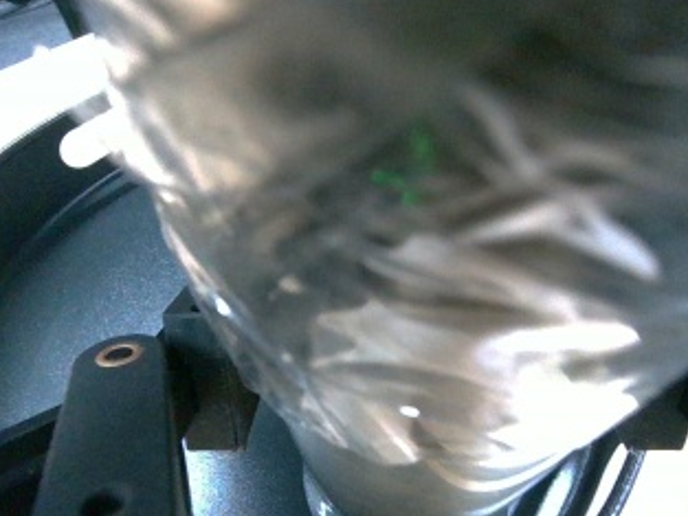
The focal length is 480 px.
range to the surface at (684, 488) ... 135 mm
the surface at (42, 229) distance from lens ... 229 mm
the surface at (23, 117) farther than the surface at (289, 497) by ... 150 mm
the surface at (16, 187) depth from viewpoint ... 215 mm
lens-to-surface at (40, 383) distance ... 184 mm
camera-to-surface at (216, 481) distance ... 155 mm
